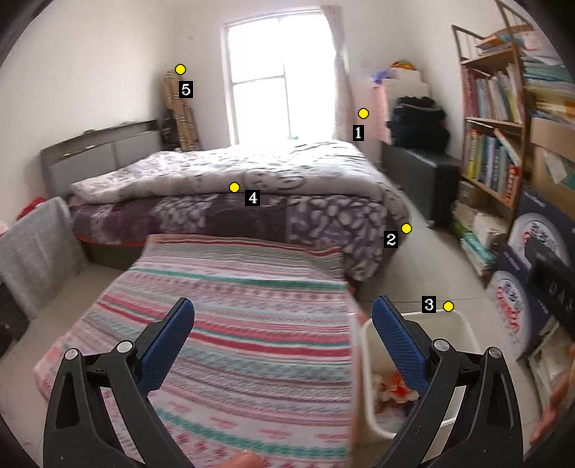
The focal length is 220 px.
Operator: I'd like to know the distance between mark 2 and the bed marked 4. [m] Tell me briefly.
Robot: approx 0.594 m
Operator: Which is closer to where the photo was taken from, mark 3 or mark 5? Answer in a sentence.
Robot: It looks like mark 3 is nearer.
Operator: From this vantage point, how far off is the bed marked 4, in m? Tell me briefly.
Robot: 0.712 m from the camera.
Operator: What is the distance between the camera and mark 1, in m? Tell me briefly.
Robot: Around 2.057 m.
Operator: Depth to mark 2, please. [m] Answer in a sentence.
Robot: Mark 2 sits about 0.659 m away.
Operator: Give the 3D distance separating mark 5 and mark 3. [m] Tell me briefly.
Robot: Estimated: 3.576 m.
